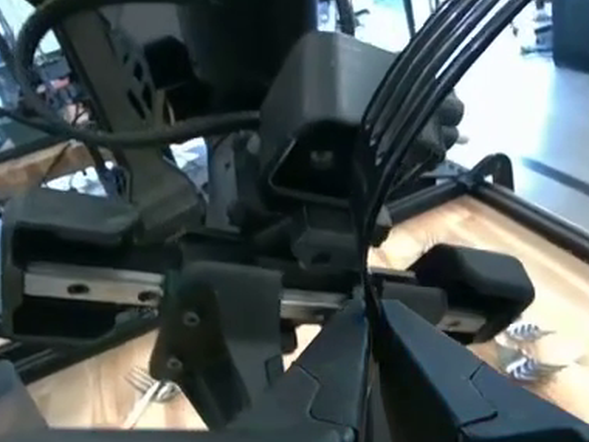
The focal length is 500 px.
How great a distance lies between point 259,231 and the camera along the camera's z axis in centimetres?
17.3

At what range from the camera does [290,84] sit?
0.510 feet

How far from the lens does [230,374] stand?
0.156 meters

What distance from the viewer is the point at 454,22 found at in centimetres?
9.2

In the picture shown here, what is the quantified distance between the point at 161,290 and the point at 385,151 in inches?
3.58

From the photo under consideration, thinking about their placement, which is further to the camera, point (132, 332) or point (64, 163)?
point (64, 163)

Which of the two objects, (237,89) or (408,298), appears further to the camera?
(237,89)

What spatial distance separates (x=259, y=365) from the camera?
0.141 metres

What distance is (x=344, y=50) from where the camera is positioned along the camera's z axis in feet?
0.490

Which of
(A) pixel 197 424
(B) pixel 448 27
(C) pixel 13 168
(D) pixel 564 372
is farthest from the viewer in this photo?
(C) pixel 13 168

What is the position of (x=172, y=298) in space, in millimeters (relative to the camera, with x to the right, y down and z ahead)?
(-34, 22, 146)

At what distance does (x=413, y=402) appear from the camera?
0.255 feet

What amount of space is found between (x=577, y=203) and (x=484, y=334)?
2.146m

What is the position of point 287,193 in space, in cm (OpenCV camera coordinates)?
(-0.2, -0.9, 16.9)

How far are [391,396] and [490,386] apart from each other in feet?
0.089

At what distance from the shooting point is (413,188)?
2.215ft

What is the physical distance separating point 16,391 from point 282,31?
457 mm

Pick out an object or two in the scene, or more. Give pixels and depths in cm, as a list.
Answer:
- dark tines [462,58]: 9.2 cm
